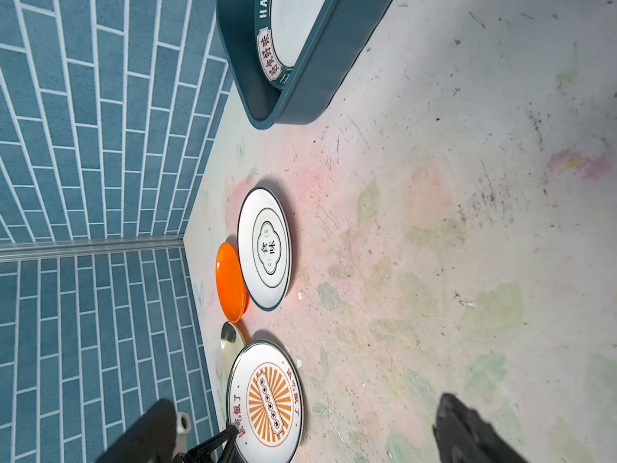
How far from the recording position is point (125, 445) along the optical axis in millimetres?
71

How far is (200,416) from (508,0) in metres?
0.97

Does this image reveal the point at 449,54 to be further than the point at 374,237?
No

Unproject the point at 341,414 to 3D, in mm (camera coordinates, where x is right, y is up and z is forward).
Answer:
(39, -206, 345)

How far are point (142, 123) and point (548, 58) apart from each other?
2.106 ft

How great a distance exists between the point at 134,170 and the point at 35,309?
0.44m

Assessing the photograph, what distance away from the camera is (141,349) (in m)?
0.80

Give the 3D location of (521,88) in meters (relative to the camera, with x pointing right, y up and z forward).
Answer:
(0.133, 0.084, 0.191)

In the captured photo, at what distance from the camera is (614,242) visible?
0.16 m

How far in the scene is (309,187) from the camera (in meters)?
0.38

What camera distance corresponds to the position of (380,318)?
28.9 cm

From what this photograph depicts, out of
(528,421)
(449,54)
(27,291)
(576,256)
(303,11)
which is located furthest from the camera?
(27,291)

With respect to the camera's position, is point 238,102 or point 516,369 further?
point 238,102

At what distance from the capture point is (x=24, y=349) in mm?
682

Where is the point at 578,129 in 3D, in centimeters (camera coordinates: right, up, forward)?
(15.0, 5.3, 17.0)

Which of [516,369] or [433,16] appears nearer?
[516,369]

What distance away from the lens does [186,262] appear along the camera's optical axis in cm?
98.4

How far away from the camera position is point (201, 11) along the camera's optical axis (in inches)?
18.48

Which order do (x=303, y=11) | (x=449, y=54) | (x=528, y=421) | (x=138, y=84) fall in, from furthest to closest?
(x=138, y=84) > (x=303, y=11) > (x=449, y=54) > (x=528, y=421)

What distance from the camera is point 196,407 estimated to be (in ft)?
2.62

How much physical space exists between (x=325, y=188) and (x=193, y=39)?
1.200 feet

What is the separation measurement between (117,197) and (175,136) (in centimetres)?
24.3

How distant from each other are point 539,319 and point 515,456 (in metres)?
0.15
